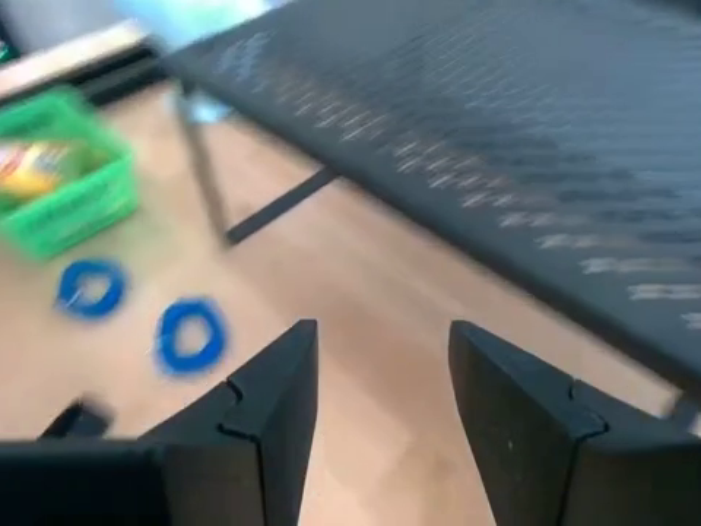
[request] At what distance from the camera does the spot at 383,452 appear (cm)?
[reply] The depth is 26.9 centimeters.
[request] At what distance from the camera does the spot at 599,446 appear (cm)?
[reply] The depth is 5.8 centimeters.
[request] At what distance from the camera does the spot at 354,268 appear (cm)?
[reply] The depth is 35.9 centimeters.
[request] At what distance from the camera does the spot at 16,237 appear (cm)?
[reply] The depth is 34.5 centimeters.
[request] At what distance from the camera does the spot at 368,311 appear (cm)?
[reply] The depth is 33.3 centimeters.
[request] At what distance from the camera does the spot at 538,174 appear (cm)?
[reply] The depth is 18.6 centimeters.
